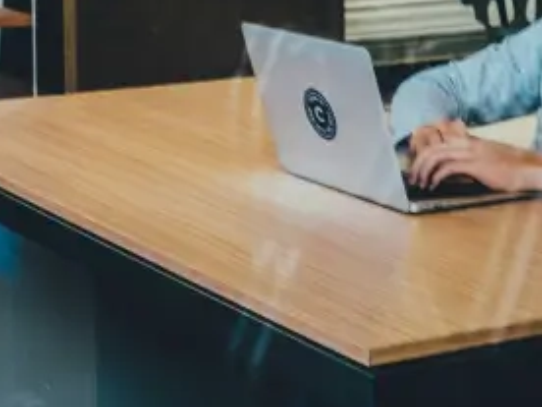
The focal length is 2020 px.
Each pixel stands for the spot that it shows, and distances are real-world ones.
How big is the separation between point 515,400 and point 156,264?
373 mm

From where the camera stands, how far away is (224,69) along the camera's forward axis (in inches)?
145

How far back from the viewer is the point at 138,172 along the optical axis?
210cm

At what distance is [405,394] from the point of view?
1459 millimetres

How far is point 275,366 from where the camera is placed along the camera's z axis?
1.59m

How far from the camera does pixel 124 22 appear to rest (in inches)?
140

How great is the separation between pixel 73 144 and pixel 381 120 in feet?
1.68

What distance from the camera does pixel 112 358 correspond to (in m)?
2.31

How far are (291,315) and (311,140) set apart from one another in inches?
18.5

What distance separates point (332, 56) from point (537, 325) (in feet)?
1.39

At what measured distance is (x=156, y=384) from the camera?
2.32 metres

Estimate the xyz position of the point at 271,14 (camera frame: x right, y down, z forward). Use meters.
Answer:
(0.00, -0.34, 3.66)

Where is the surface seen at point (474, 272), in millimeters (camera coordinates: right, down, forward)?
(166, 56, 1668)

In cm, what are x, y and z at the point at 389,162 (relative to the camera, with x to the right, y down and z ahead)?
(11, -4, 190)

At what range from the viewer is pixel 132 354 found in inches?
90.8

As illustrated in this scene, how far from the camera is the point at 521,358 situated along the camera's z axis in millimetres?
1518
